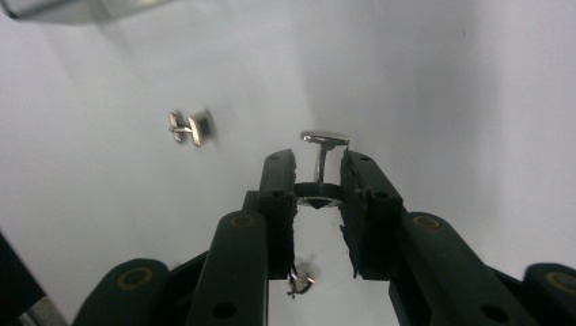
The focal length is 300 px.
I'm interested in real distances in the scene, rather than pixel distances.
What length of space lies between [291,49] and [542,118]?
5.91 inches

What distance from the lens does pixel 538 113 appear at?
16.8 cm

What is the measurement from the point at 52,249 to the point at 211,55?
0.540 ft

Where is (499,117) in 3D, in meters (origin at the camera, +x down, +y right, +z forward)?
(-0.026, 0.121, 0.168)

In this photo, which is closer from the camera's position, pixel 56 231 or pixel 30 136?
pixel 30 136

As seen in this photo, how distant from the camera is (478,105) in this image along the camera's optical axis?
0.542ft

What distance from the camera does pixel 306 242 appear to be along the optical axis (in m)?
0.194

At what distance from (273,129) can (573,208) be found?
0.663 ft

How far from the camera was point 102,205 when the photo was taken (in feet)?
0.593

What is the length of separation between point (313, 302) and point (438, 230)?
0.549 ft

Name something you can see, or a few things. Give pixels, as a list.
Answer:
- small shiny cufflink (324, 158)

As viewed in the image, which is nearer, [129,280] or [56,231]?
[129,280]

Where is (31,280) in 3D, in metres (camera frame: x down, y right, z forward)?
(0.080, -0.174, 0.200)

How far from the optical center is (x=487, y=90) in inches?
6.39

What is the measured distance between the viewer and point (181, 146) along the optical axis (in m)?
0.168

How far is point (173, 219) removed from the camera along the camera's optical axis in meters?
0.185

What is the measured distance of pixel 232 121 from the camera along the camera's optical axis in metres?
0.164

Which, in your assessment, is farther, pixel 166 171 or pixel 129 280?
pixel 166 171
